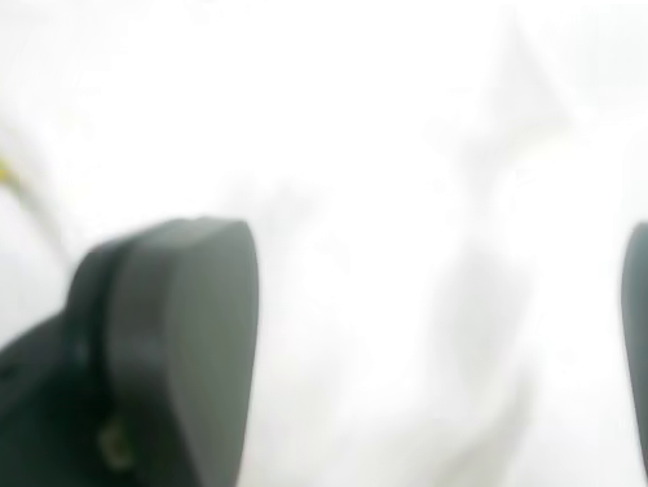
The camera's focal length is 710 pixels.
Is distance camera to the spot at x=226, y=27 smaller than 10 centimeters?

no

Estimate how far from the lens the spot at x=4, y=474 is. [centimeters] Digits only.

6.9

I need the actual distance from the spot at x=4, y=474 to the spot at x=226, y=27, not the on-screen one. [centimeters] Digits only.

15.1

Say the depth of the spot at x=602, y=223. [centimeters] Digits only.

17.9

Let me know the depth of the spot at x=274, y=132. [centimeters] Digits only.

19.6

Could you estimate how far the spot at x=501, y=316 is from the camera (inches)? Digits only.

7.3

